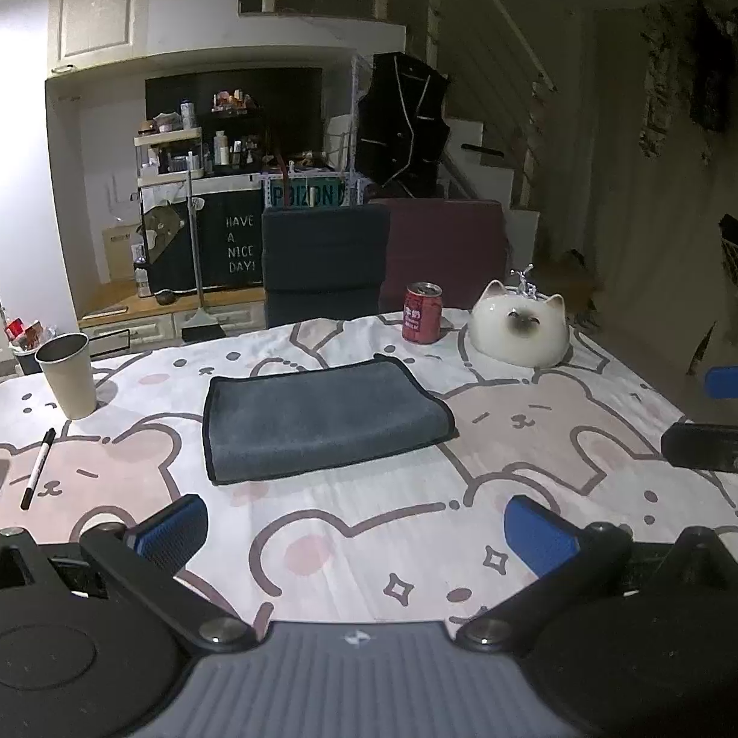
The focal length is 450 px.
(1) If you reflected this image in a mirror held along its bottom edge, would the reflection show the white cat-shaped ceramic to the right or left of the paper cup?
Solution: right
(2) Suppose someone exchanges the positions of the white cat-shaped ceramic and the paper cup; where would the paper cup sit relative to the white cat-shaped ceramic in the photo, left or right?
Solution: right
